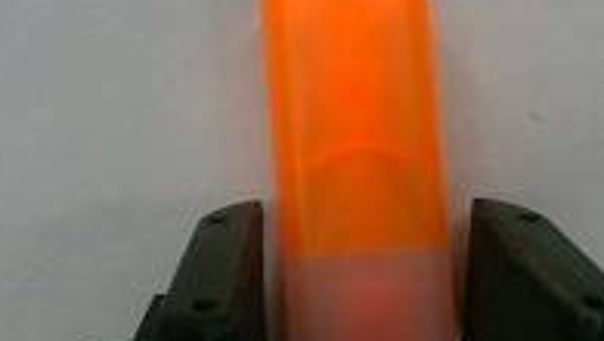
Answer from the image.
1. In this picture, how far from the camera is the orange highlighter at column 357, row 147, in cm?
9.7
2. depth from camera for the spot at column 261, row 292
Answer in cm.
9.2
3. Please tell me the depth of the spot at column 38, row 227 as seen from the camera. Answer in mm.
113
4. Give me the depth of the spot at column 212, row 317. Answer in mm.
67
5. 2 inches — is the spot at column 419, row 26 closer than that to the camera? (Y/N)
N
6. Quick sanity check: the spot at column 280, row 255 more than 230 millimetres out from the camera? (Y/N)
N
